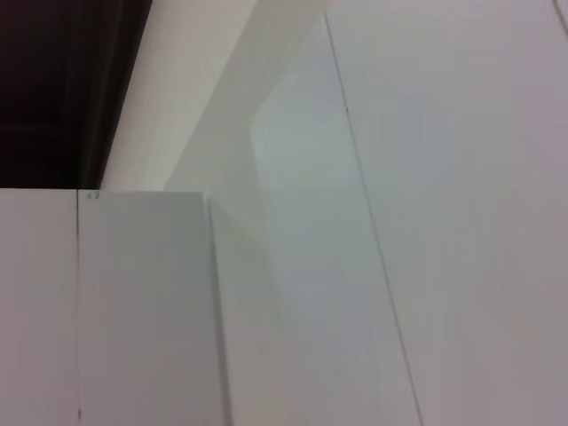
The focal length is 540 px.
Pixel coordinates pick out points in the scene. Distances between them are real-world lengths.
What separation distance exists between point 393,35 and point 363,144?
150mm

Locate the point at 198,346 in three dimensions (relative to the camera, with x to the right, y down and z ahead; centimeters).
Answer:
(-22.3, 32.1, 130.8)

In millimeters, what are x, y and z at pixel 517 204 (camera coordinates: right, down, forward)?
(230, -10, 547)

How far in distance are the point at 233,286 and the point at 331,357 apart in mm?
440

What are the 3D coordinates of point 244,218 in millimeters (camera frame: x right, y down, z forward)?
(-100, 9, 1171)

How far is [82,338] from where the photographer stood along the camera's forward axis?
1241 millimetres

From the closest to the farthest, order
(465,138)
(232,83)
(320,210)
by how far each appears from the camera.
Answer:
(465,138) → (320,210) → (232,83)

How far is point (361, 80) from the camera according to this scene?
2.537 feet

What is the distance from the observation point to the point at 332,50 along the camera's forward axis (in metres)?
0.844

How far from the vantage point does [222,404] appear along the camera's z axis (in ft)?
4.206

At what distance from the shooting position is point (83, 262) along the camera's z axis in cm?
129.3

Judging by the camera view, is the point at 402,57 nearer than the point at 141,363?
Yes

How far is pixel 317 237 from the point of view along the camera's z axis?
89.2cm

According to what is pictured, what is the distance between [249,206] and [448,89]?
0.597 metres

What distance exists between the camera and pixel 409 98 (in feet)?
2.242

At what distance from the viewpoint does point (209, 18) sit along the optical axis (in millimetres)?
1339

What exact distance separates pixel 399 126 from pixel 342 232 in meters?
0.199

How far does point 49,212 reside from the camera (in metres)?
1.306

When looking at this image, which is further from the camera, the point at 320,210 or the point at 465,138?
the point at 320,210

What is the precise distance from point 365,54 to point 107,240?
0.839 meters

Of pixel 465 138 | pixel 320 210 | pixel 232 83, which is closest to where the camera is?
pixel 465 138

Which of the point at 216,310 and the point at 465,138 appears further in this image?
the point at 216,310

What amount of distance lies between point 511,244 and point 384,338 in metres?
0.250
